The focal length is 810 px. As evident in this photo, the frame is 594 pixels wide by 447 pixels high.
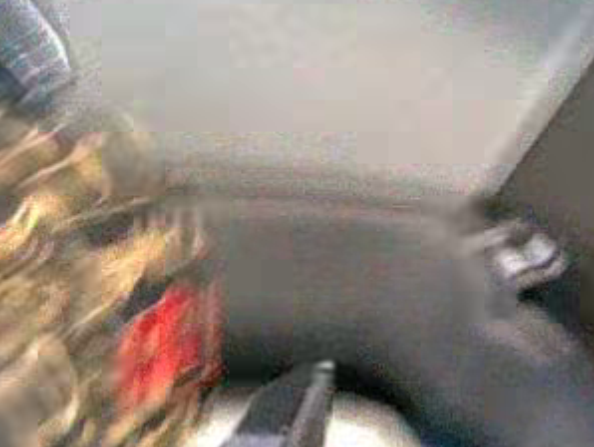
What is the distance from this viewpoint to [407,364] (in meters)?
0.436

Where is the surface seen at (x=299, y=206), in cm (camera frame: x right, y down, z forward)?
(0.2, -0.8, 40.6)

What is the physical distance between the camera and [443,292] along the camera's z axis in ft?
1.396

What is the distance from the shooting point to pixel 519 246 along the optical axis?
432mm

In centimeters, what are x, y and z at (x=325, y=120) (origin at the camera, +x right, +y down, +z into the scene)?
(2.0, -6.7, 54.0)

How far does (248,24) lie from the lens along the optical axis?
19.40 inches

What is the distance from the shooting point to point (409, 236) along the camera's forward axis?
436 mm

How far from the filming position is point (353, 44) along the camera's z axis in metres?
0.508

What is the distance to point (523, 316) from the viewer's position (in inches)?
15.95

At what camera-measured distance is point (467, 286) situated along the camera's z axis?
0.422 metres

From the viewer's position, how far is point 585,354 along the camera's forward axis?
1.241 feet
